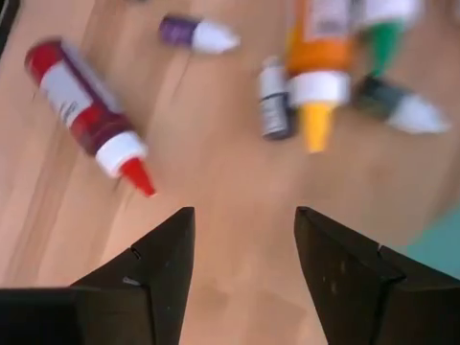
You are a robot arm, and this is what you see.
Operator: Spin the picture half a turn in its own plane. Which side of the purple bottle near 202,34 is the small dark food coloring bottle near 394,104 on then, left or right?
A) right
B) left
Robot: B)
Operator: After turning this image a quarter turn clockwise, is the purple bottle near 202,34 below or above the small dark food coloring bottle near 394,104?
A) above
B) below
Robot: A)
